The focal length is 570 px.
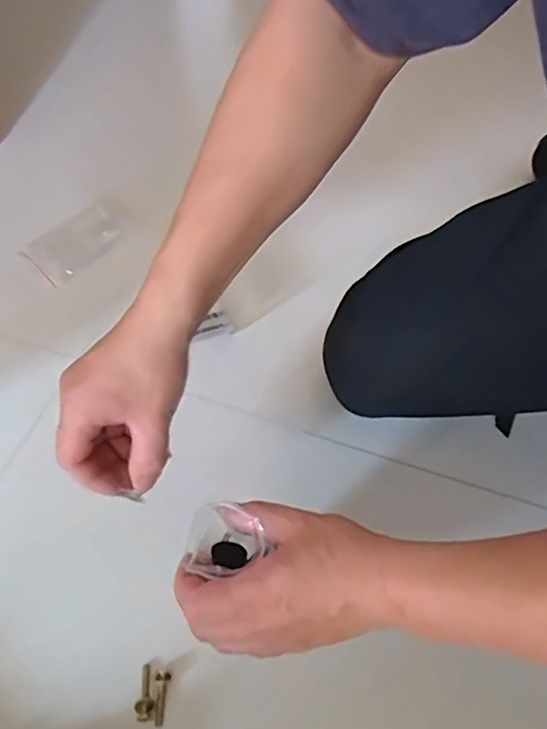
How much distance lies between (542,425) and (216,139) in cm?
40.4

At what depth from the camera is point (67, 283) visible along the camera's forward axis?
648mm

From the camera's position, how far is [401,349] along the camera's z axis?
0.484m

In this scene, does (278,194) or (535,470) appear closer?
(278,194)

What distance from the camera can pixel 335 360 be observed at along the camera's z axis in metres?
0.537

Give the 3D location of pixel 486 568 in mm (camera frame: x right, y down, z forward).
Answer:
(107, 103, 284)

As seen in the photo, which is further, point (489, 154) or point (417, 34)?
point (489, 154)

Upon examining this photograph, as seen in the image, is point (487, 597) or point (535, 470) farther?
point (535, 470)

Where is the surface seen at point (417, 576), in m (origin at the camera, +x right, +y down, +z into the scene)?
(0.078, 0.115, 0.307)

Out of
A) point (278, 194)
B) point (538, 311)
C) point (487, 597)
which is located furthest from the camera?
point (538, 311)

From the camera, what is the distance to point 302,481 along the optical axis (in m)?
0.540

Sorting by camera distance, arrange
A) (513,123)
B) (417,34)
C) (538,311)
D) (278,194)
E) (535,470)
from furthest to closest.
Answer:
(513,123) → (535,470) → (538,311) → (278,194) → (417,34)

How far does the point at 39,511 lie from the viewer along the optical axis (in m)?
0.517

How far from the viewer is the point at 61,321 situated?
63.3cm

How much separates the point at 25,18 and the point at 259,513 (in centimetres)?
131.4

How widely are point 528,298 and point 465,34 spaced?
20.1 cm

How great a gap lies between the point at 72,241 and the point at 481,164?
54.9 cm

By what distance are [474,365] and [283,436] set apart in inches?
7.76

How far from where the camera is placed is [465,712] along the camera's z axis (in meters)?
0.415

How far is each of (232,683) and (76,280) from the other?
44.5 centimetres

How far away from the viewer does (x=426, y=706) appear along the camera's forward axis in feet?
1.381

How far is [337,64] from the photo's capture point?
1.193ft

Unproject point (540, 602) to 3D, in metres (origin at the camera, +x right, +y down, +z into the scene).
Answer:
(0.121, 0.108, 0.256)
